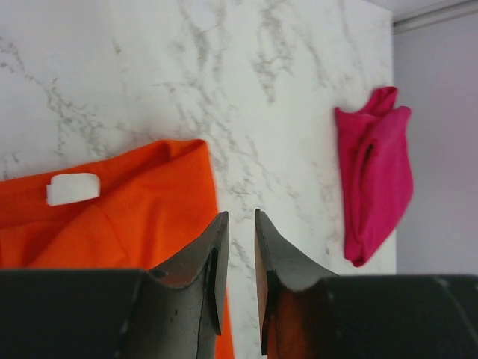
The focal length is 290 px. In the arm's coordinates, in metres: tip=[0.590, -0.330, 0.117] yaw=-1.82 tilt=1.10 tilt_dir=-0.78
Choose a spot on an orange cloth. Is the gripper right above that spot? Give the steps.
Orange cloth: at (154, 206)
Going straight down, the gripper lands at: (160, 207)
Gap right in the picture ~ -0.004 m
Gap up in the picture ~ 0.001 m
Picture right, in the arm's axes = (cos(yaw), sin(yaw)) = (cos(-1.82), sin(-1.82)) = (-0.247, -0.969)
Picture up, in the arm's axes = (-sin(yaw), cos(yaw)) = (0.969, -0.247)
Move = gap right * picture right + gap up * picture up = -0.004 * (-0.247, -0.969) + 0.001 * (0.969, -0.247) = (0.002, 0.004) m
Target = tip + move = (0.590, -0.330) + (0.002, 0.004) = (0.592, -0.326) m
Distance to move = sqrt(0.002**2 + 0.004**2) = 0.004 m
Lined up (within 0.02 m)? 0.004 < 0.02, so yes
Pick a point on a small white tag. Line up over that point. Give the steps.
Small white tag: at (67, 188)
Going straight down, the gripper lands at: (160, 207)
Gap right in the picture ~ -0.058 m
Gap up in the picture ~ 0.014 m
Picture right, in the arm's axes = (cos(yaw), sin(yaw)) = (cos(-1.82), sin(-1.82)) = (-0.247, -0.969)
Picture up, in the arm's axes = (-sin(yaw), cos(yaw)) = (0.969, -0.247)
Move = gap right * picture right + gap up * picture up = -0.058 * (-0.247, -0.969) + 0.014 * (0.969, -0.247) = (0.028, 0.053) m
Target = tip + move = (0.590, -0.330) + (0.028, 0.053) = (0.618, -0.277) m
Distance to move = sqrt(0.028**2 + 0.053**2) = 0.060 m
Lined up before the move (within 0.02 m)? 0.060 >= 0.02, so no
